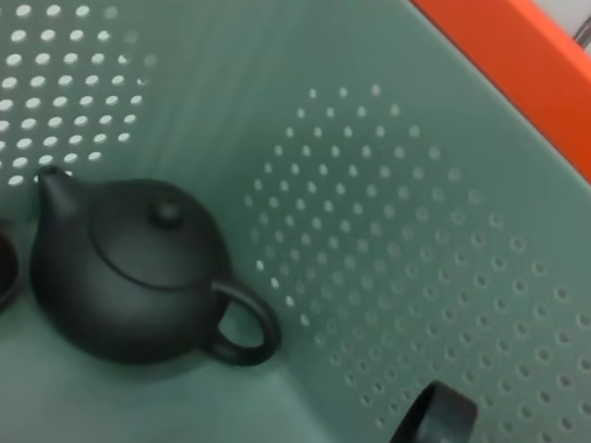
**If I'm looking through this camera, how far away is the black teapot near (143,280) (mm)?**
312 millimeters

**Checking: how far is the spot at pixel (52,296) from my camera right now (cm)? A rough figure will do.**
32 centimeters

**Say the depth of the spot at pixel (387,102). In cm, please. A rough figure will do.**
29 centimeters

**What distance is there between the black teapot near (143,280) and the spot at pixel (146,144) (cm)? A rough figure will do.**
7 centimeters

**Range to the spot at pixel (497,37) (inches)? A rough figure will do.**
10 inches

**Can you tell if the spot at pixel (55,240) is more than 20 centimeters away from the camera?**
yes

